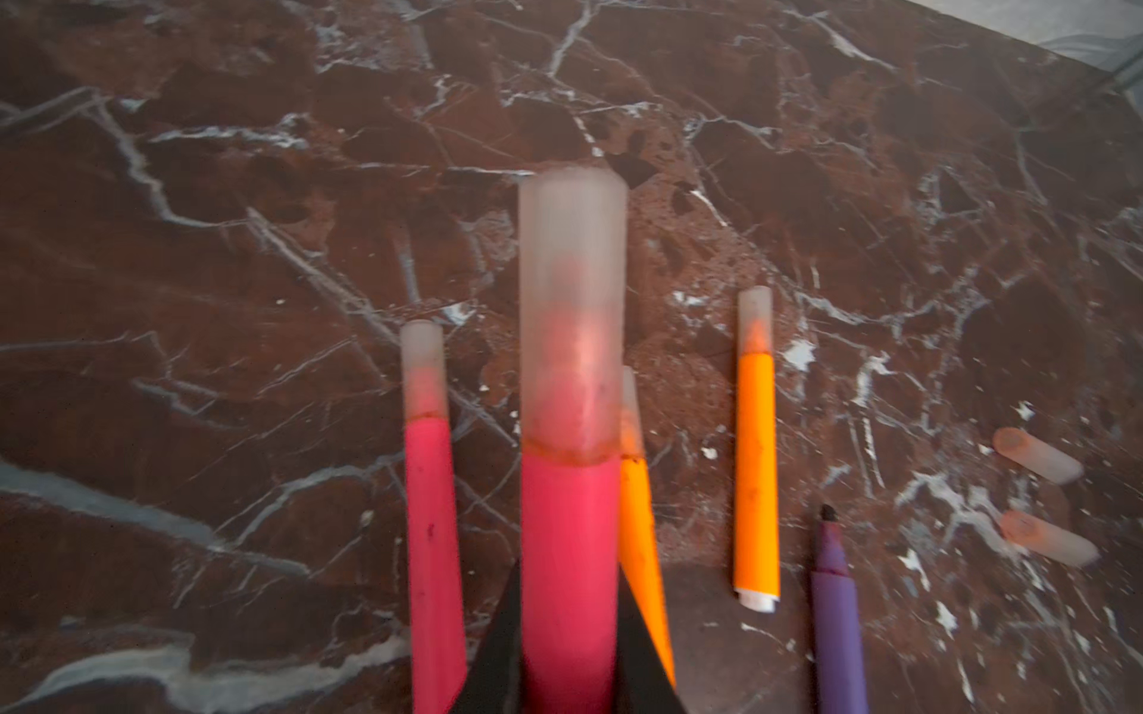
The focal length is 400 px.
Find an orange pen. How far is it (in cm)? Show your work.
Pixel: (756, 452)
Opposite edges: (756, 287), (756, 610)
Span in the image = 610 - 287 = 323 px
True span: about 13.3 cm
Depth = focal length * true span / span in the image = 400 * 13.3 / 323 = 16.5 cm
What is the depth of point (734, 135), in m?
0.258
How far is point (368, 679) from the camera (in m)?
0.122
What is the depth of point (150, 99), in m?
0.169
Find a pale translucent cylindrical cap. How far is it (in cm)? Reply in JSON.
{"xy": [1014, 442], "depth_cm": 21.5}
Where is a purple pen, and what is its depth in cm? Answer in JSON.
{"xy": [835, 591], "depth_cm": 15.7}
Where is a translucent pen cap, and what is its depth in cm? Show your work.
Pixel: (422, 335)
Opposite edges: (419, 320), (426, 416)
Span in the image = sqrt((426 - 419)^2 + (416 - 320)^2) = 96 px
True span: about 3.5 cm
Depth = focal length * true span / span in the image = 400 * 3.5 / 96 = 14.6 cm
